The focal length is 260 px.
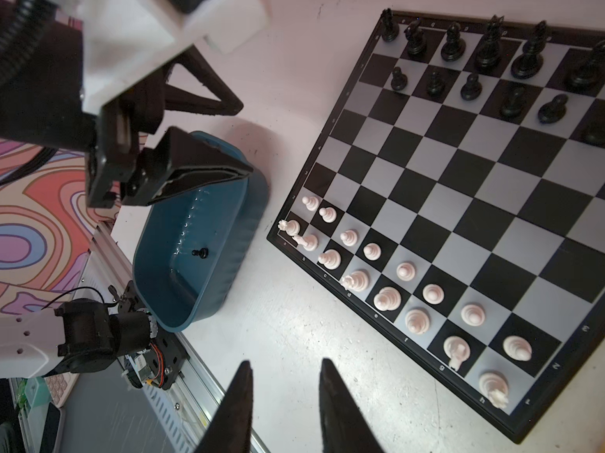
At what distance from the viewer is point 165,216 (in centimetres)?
40.6

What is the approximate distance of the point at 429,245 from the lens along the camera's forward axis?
251 mm

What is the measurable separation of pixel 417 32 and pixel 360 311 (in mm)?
265

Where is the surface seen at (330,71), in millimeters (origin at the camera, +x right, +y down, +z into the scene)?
(35, -189, 344)

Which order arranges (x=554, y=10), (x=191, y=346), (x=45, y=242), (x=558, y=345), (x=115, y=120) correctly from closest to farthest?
(x=115, y=120) → (x=558, y=345) → (x=554, y=10) → (x=191, y=346) → (x=45, y=242)

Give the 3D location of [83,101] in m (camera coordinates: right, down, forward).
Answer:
(-0.099, -0.053, 0.110)

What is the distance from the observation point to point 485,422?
0.756 ft

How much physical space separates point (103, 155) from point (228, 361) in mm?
328

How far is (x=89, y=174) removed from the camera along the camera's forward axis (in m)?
0.138

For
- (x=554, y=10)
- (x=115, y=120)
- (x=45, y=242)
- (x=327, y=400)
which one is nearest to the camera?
(x=327, y=400)

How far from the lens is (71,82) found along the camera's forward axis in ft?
0.375

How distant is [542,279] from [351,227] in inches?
6.08

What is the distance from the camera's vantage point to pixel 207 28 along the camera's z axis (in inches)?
3.75

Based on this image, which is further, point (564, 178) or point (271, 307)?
point (271, 307)

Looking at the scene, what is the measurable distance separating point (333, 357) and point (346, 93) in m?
0.285

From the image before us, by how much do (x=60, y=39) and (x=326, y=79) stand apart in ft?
0.951

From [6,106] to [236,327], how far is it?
320 mm

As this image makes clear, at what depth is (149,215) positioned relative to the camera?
0.389 meters

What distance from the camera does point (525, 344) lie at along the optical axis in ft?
0.682

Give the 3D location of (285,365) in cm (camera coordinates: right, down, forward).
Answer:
(-2.2, 15.9, 32.1)

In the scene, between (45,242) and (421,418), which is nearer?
(421,418)

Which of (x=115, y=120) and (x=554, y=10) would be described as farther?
(x=554, y=10)

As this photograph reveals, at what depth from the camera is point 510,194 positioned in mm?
229
